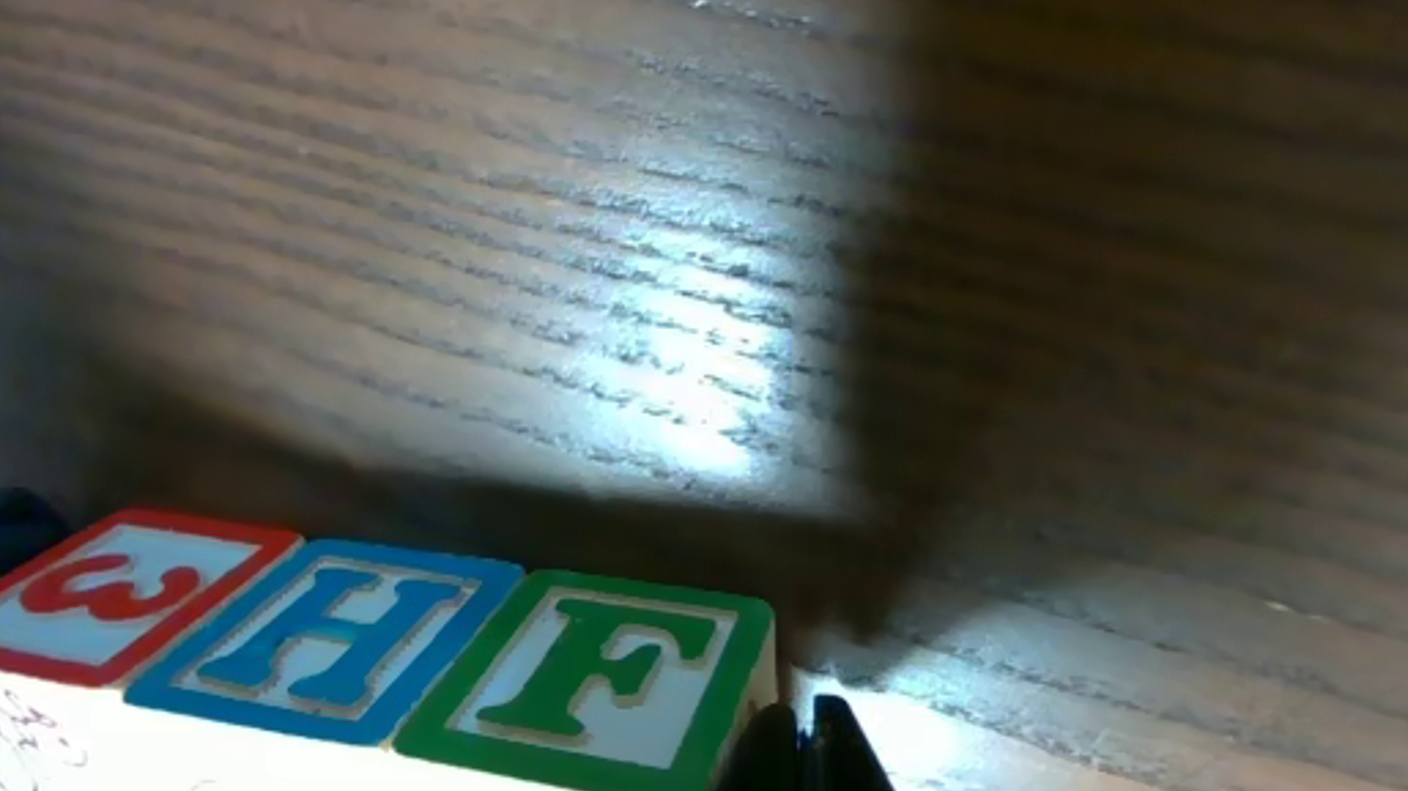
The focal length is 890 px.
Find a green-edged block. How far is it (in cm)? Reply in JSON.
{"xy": [667, 644], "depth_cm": 9.4}
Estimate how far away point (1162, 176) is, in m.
0.071
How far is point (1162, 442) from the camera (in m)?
0.081
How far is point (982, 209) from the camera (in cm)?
7.5
